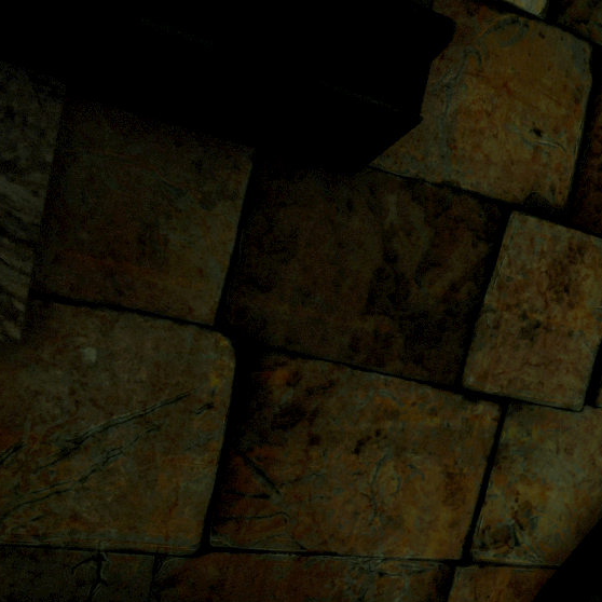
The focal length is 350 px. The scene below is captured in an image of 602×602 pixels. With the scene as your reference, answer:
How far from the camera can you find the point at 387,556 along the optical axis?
126cm

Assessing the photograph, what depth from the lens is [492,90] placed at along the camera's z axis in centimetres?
118

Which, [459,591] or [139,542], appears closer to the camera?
[139,542]

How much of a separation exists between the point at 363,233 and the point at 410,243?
0.17 metres

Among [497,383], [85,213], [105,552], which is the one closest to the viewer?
[85,213]

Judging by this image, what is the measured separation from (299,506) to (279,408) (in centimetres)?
36

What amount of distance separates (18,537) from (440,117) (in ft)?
6.05

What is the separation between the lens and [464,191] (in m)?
1.19

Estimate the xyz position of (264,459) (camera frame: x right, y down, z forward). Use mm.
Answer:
(-118, 520, 1138)

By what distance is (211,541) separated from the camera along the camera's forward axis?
113 centimetres

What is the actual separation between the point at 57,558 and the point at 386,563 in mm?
1081

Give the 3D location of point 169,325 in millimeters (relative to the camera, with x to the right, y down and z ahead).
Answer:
(-394, 73, 1048)

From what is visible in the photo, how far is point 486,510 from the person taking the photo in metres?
1.32

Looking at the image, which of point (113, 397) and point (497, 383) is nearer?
point (113, 397)

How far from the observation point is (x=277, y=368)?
112 centimetres

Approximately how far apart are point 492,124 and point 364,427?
115 cm

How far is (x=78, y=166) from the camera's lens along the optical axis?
968 mm

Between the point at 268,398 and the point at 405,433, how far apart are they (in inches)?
20.3

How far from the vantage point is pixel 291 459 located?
116 cm

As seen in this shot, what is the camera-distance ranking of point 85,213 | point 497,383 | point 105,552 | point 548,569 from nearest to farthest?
1. point 85,213
2. point 105,552
3. point 497,383
4. point 548,569

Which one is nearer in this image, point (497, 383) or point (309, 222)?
point (309, 222)

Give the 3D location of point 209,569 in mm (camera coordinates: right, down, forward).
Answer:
(-297, 878, 1135)

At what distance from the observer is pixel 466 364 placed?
1251mm
